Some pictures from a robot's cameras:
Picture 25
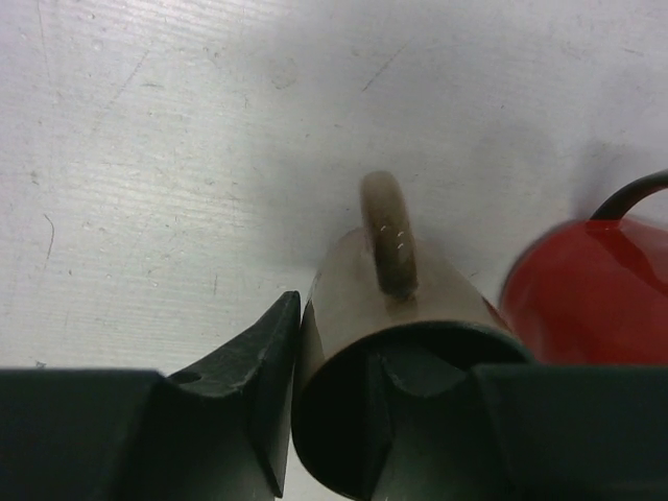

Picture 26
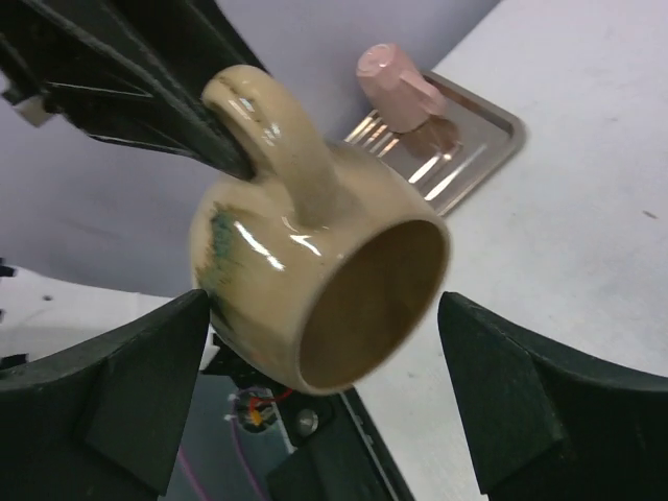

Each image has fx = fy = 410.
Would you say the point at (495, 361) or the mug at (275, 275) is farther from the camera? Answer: the mug at (275, 275)
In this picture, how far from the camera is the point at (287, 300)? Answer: 13.3 centimetres
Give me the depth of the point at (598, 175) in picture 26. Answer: 42.4 centimetres
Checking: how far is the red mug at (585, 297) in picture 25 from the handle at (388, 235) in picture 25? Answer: 9.5 centimetres
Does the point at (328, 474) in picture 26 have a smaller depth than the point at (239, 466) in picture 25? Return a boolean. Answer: false
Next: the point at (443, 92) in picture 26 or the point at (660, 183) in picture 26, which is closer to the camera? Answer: the point at (660, 183) in picture 26
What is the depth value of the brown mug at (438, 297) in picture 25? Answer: 10.2 centimetres
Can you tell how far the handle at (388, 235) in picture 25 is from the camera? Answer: 9.1 centimetres
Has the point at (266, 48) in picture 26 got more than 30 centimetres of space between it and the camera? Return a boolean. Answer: true
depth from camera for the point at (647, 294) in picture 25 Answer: 12.8 centimetres
